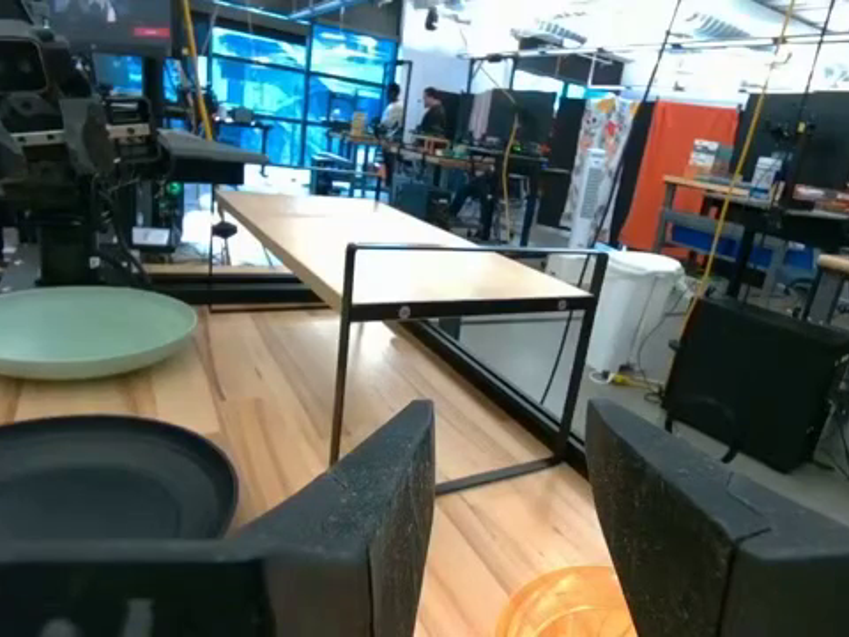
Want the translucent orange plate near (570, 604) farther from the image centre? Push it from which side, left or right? left
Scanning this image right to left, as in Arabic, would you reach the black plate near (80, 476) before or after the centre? after
